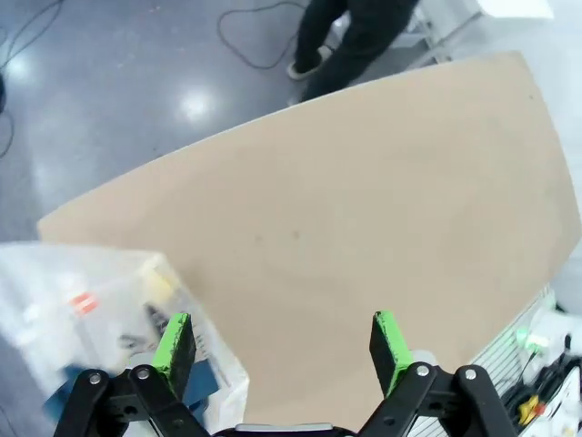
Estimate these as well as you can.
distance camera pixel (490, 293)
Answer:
0.611 metres
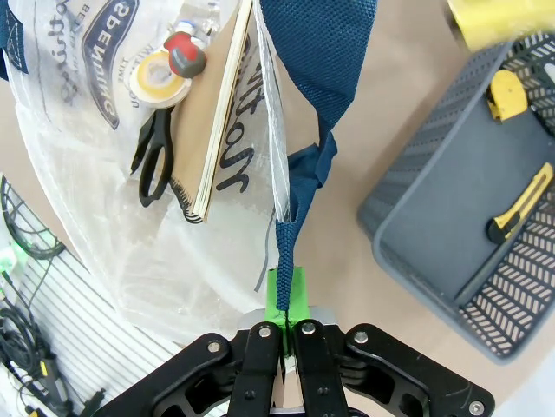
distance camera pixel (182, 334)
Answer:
0.385 metres
